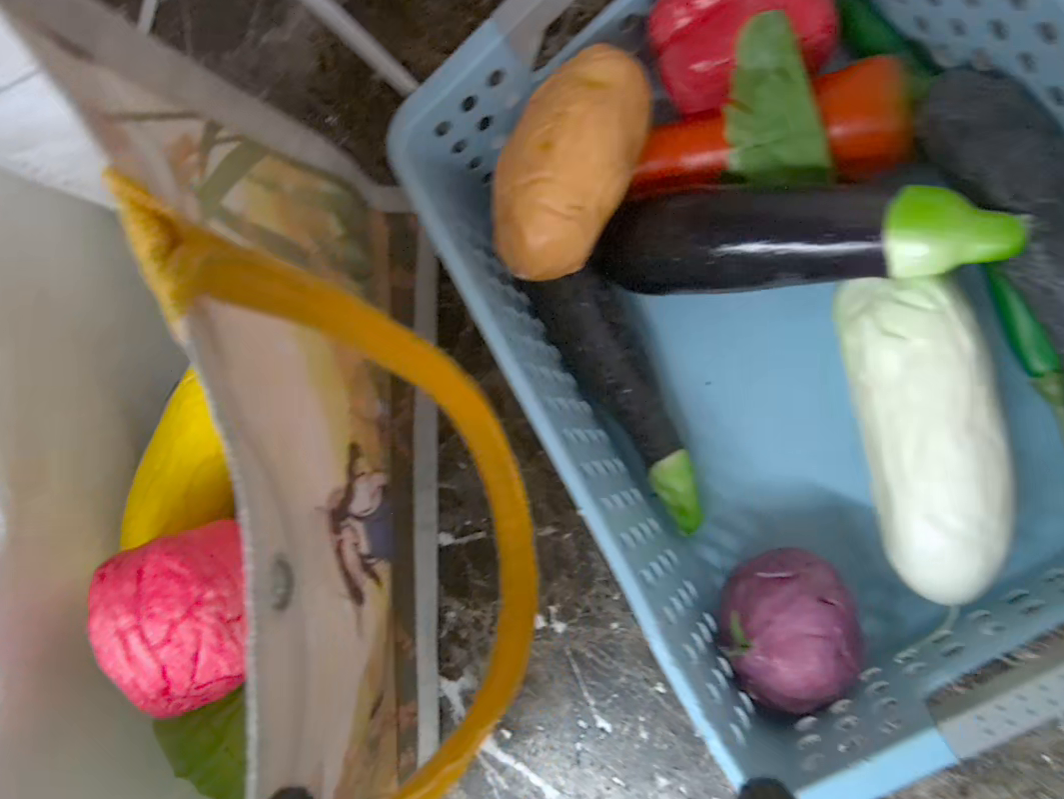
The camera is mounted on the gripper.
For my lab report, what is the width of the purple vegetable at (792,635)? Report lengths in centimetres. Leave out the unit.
5.0
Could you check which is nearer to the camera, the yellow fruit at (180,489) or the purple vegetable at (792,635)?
purple vegetable
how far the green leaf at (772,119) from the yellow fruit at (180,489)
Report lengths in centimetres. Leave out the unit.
29.0
